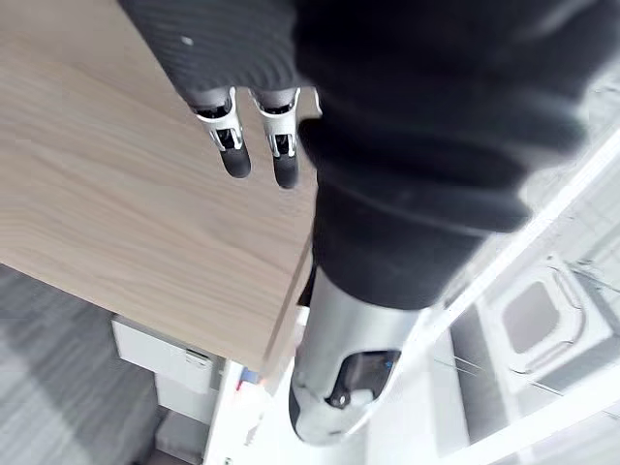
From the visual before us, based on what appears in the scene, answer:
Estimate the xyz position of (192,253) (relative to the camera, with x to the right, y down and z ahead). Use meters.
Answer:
(-0.129, 0.013, 0.300)

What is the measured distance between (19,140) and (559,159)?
39.4 cm

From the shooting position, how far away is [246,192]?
246 mm

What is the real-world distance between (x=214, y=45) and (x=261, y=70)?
0.037 ft

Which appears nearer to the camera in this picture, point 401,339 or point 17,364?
point 401,339

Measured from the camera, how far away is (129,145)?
0.25 metres

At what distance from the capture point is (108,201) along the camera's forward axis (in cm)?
28.7

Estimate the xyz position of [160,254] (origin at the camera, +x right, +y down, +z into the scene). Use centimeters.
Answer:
(-16.7, 1.4, 31.1)

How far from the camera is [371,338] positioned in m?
0.09

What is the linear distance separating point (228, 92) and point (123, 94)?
0.14m

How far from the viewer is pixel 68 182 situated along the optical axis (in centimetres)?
28.5

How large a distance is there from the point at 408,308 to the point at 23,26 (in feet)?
1.05

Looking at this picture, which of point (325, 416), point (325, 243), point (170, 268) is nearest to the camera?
point (325, 243)

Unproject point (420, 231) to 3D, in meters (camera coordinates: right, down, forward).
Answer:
(0.022, -0.002, 0.064)

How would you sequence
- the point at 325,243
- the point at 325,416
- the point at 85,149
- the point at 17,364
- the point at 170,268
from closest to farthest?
the point at 325,243 → the point at 325,416 → the point at 85,149 → the point at 170,268 → the point at 17,364

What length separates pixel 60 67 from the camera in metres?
0.22

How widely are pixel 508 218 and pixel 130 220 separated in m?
0.33

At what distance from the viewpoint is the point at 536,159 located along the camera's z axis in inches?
2.10

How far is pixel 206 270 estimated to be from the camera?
309 mm

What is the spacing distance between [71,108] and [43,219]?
15.5cm

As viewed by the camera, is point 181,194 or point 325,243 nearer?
point 325,243

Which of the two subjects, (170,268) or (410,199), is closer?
(410,199)

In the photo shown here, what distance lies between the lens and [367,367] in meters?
0.10
